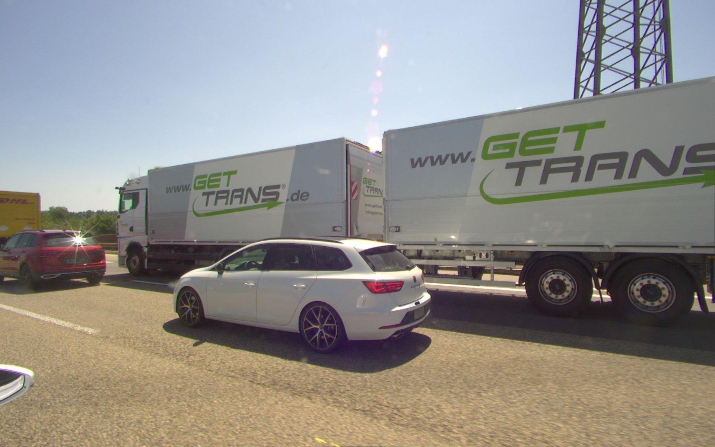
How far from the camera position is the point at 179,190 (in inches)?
466

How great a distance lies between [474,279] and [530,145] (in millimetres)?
2839

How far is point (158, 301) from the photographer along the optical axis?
827 centimetres

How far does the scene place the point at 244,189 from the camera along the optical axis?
34.2 ft

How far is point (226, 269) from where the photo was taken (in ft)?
18.5

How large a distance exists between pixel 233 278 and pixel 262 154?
531cm

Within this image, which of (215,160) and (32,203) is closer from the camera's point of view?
(215,160)

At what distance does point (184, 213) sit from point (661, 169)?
1188cm

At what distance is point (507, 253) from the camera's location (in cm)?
726

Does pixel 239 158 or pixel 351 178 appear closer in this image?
pixel 351 178

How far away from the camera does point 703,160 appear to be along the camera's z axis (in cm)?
538

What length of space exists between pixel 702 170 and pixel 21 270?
15483mm

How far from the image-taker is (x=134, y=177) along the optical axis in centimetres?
1361

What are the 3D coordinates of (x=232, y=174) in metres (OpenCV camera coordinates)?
(-3.66, -1.56, 10.66)

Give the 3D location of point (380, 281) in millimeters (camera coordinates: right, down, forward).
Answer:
(274, 585, 4373)

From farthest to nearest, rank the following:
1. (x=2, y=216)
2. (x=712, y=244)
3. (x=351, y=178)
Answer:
(x=2, y=216) > (x=351, y=178) > (x=712, y=244)

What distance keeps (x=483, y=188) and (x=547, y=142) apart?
131 cm

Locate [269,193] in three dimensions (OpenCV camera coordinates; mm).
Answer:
(-2385, -944, 9890)

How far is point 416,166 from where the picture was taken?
770 centimetres

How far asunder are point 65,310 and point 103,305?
658 mm

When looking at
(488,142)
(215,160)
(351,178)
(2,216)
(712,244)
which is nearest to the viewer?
(712,244)

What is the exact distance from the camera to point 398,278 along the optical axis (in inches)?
180

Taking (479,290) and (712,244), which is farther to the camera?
(479,290)
